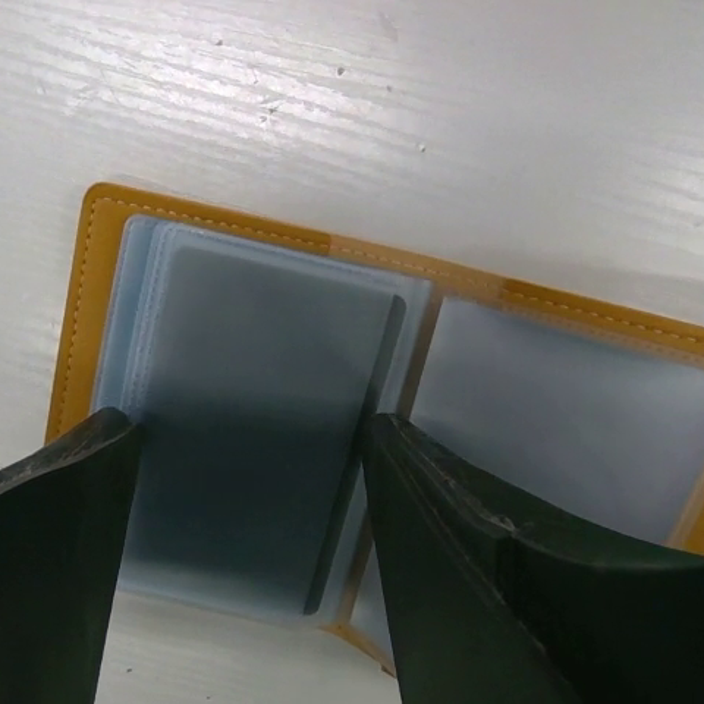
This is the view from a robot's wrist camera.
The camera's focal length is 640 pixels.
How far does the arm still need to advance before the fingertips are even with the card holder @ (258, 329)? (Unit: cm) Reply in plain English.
Approximately 1.7 cm.
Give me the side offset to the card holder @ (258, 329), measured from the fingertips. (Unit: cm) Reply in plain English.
About 0.2 cm right.
